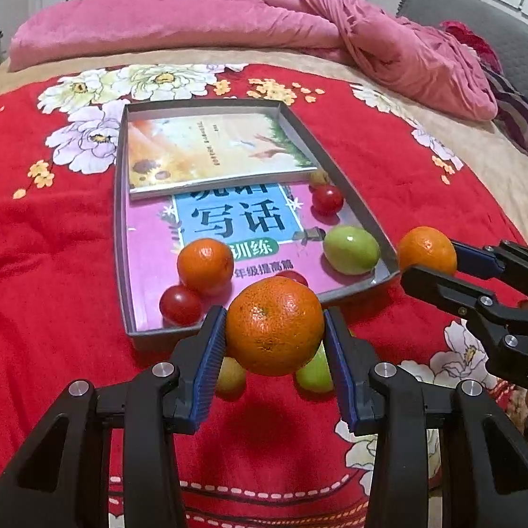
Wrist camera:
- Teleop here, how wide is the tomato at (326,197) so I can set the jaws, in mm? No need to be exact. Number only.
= 32
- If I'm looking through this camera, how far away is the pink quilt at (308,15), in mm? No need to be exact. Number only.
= 658
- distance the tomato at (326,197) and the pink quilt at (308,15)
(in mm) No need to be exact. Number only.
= 707
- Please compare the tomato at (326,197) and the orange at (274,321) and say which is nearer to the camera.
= orange
